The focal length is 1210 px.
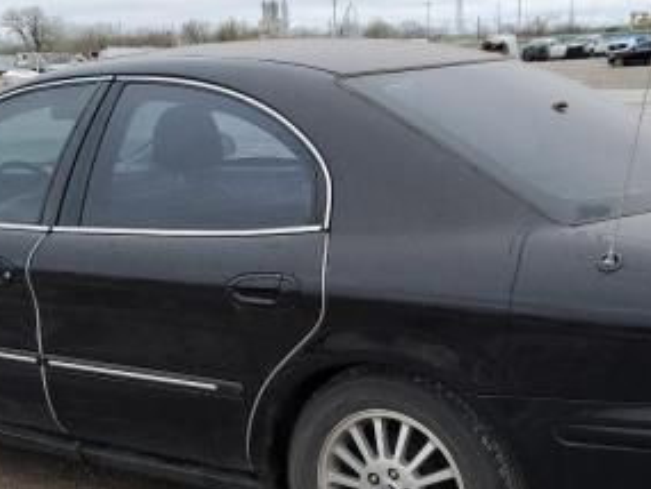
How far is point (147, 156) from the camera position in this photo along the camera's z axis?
3924 mm

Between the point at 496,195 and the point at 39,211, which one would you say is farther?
the point at 39,211

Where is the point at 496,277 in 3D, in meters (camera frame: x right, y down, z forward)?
(0.44, 0.09, 3.08)

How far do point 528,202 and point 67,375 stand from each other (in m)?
1.64

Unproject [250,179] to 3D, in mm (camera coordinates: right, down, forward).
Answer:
(-225, -192, 3641)

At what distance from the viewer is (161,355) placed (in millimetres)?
3676

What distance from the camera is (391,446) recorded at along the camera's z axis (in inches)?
131

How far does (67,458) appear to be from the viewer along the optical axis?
410 centimetres

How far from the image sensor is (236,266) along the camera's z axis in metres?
3.51

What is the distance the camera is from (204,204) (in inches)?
146

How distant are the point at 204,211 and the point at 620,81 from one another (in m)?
37.5

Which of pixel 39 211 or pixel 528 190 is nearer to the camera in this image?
pixel 528 190

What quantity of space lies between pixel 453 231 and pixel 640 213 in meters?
0.53

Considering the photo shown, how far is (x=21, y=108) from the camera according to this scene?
4.32 metres

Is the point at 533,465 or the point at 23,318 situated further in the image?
the point at 23,318

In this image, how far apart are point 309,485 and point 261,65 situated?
132 cm

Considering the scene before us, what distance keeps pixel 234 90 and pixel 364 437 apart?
1165mm

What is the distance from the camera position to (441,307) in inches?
123

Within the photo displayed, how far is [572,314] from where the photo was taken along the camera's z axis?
9.73 feet

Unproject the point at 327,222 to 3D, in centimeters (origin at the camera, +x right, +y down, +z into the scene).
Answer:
(1, -6, 340)

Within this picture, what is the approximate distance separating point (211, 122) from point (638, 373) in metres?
1.59
